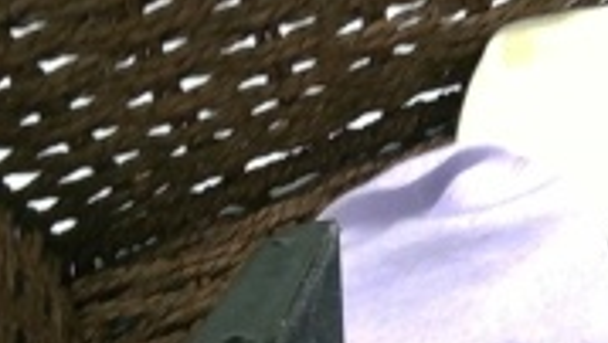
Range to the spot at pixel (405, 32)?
About 19.9 centimetres
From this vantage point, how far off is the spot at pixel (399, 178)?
About 18.9 centimetres
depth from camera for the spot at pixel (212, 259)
About 21.8 centimetres
